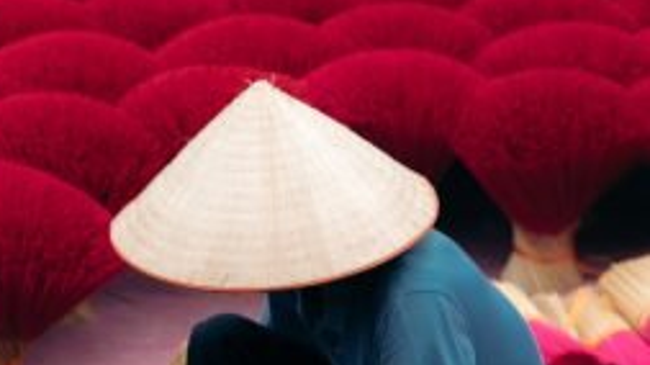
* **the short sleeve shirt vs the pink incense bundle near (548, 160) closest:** the short sleeve shirt
